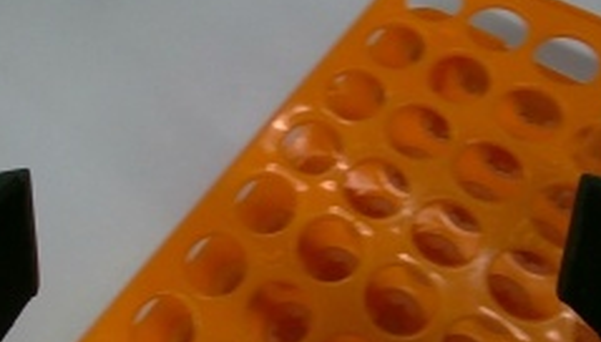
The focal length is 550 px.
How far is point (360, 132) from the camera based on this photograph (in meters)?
0.167

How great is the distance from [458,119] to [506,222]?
0.033 meters

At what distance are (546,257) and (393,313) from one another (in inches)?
1.65

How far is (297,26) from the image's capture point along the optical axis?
9.59 inches

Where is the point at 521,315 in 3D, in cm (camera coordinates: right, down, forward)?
(5.4, 3.6, 14.4)

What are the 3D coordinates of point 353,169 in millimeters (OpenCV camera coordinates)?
(15, -1, 162)

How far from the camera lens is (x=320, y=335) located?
0.474ft

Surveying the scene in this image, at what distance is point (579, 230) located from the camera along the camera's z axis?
0.093 m

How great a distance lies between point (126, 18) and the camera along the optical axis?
25.5 centimetres

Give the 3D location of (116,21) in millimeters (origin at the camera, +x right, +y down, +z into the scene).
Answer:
(-89, -73, 254)

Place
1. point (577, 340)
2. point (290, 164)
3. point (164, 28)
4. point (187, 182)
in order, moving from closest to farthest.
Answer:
point (577, 340) → point (290, 164) → point (187, 182) → point (164, 28)

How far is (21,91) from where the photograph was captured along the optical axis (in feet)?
0.795

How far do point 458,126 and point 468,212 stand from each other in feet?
0.086

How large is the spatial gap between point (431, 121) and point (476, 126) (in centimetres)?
1.3

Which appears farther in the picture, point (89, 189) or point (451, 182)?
point (89, 189)

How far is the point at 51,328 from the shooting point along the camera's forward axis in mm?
197

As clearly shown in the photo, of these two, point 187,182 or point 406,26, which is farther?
point 187,182

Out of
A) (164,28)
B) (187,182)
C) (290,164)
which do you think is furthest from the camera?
(164,28)

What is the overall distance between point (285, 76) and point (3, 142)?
129 millimetres

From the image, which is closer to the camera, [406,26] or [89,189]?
[406,26]

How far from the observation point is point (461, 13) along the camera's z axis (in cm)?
18.2

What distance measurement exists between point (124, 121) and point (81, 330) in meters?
0.088

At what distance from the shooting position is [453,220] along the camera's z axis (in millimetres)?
155
